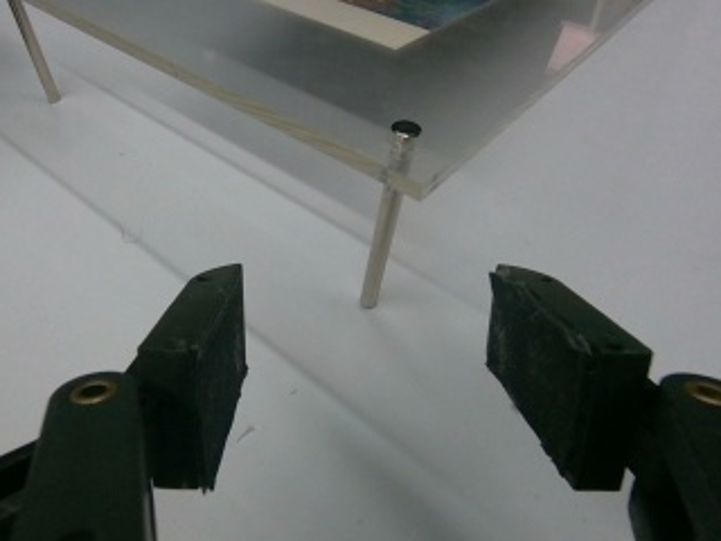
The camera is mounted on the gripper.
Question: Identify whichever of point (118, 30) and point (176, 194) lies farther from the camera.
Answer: point (176, 194)

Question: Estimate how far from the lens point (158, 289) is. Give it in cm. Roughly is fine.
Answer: 18

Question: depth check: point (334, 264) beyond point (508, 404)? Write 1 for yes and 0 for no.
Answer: 1

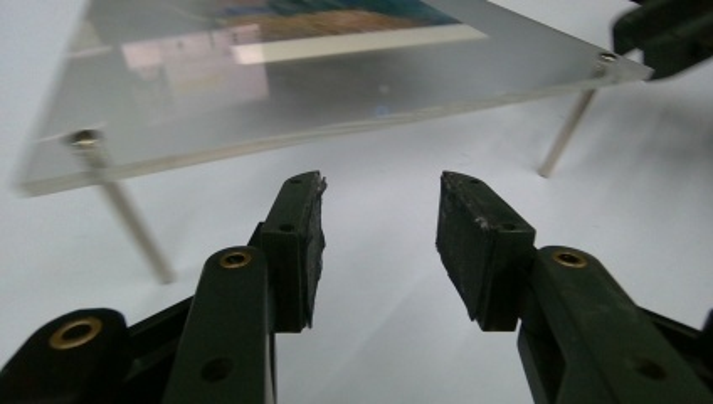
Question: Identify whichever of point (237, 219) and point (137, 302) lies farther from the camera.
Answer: point (237, 219)

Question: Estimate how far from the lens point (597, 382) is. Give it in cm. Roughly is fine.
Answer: 5

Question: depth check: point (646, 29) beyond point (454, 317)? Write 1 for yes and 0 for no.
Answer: 1

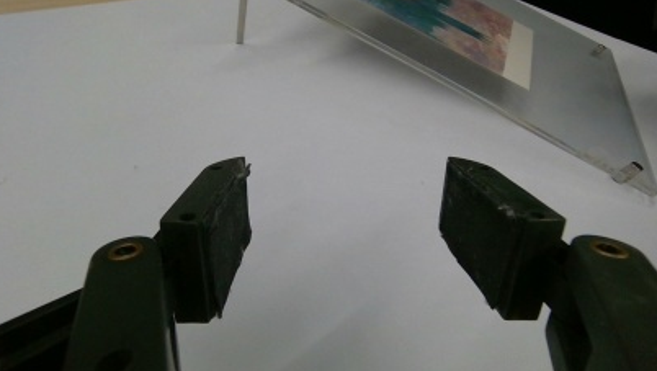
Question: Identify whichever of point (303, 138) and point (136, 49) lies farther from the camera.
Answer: point (136, 49)

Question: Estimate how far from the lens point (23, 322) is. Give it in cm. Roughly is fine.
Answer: 6

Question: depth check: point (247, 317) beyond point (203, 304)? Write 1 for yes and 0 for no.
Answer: 1

